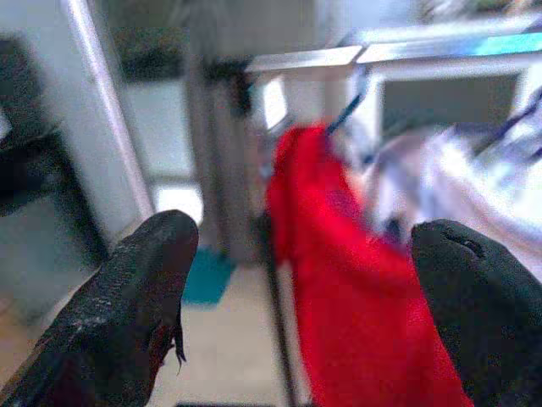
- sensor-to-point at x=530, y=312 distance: 6.3 centimetres
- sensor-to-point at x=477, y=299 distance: 7.3 centimetres
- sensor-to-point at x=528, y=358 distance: 6.2 centimetres
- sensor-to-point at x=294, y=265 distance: 47.1 centimetres
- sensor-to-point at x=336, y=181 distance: 38.1 centimetres
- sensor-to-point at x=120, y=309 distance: 6.2 centimetres
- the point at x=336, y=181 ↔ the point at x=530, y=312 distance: 32.2 centimetres
